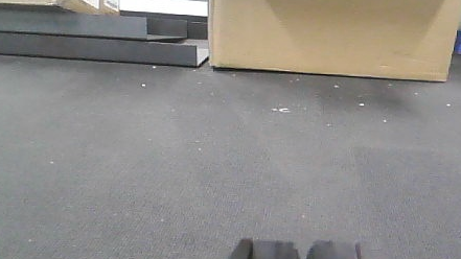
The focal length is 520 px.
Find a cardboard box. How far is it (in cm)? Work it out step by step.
Location: (336, 5)
Opposite edges: (210, 9), (460, 9)
Apparent span = 460 − 210 = 250 px
Actual span ≈ 43.7 cm
Distance from the camera = focal length × actual span ÷ apparent span = 520 × 43.7 ÷ 250 = 90.9 cm
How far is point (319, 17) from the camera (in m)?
0.90
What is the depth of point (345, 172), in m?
0.53
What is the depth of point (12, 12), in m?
0.89
